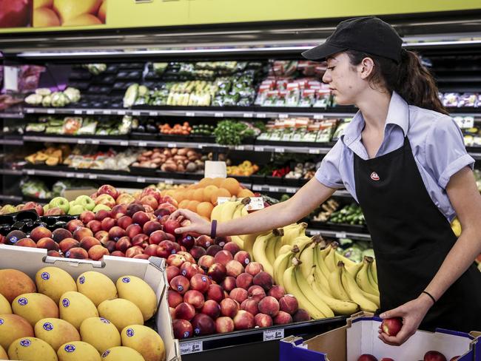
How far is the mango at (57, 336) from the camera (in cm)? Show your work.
Edge pixels: (34, 327), (79, 340)
Actual size ≈ 11.2 cm
Size in the image = sqrt((79 - 34)^2 + (340 - 327)^2) = 47 px
Focal length ≈ 550 px
Distance from the camera = focal length * actual size / size in the image = 550 * 11.2 / 47 = 131.1 cm
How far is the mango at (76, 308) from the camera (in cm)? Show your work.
Edge pixels: (63, 294), (98, 316)
Actual size ≈ 10.6 cm
Size in the image = sqrt((98 - 63)^2 + (316 - 294)^2) = 41 px
Distance from the camera = focal length * actual size / size in the image = 550 * 10.6 / 41 = 142.2 cm
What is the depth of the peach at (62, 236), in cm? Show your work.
Edge pixels: (53, 239), (70, 231)
Actual size ≈ 7.5 cm
Size in the image = sqrt((70 - 53)^2 + (239 - 231)^2) = 19 px
Distance from the camera = focal length * actual size / size in the image = 550 * 7.5 / 19 = 217.1 cm
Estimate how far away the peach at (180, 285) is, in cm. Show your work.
Edge pixels: (171, 279), (189, 288)
Actual size ≈ 7.2 cm
Size in the image = sqrt((189 - 171)^2 + (288 - 279)^2) = 20 px
Distance from the camera = focal length * actual size / size in the image = 550 * 7.2 / 20 = 198.0 cm
